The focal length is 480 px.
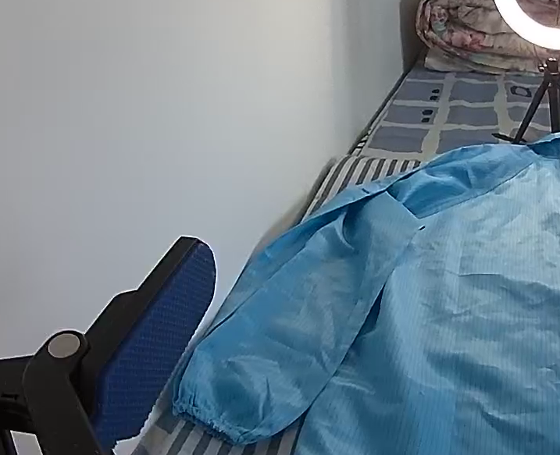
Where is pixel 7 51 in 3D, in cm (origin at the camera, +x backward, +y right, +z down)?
(-30.8, -21.4, -11.2)

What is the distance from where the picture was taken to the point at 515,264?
2.073 feet

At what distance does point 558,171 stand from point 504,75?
29.59 inches

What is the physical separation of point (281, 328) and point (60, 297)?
29.4 cm

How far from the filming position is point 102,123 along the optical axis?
16.75 inches

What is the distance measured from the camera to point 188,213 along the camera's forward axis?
0.58 meters

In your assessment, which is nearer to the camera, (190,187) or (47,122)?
(47,122)

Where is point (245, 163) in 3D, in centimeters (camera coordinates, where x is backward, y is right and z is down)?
(-68.4, -4.9, -8.9)

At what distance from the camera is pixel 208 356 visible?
1.899ft

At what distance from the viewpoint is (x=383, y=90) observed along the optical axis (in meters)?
1.30

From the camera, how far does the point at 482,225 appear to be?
28.42 inches

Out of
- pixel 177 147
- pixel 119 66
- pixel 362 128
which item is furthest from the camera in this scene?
pixel 362 128

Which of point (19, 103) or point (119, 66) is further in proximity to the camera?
point (119, 66)

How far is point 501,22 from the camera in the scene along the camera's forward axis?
4.303 feet

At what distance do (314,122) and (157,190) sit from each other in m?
0.45

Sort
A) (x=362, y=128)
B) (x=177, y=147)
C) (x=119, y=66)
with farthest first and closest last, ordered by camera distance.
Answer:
(x=362, y=128), (x=177, y=147), (x=119, y=66)

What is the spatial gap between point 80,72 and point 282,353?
382 millimetres

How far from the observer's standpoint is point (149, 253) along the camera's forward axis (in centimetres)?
52.1

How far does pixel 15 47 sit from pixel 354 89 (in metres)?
0.87

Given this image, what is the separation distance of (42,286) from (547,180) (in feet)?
2.57

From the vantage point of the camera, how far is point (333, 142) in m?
1.00

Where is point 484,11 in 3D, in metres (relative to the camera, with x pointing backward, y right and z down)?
(-1.307, 0.631, -0.672)

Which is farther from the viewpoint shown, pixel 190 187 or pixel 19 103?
pixel 190 187
